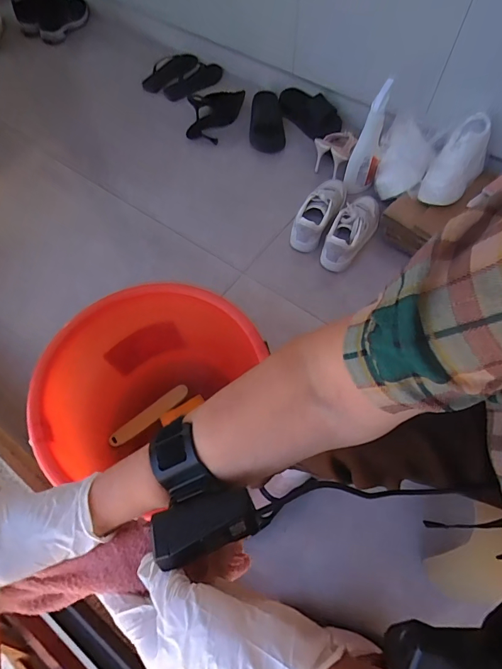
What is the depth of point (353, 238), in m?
0.93
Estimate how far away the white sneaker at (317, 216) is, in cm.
100.5
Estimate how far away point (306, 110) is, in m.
1.12
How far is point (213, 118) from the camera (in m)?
1.16
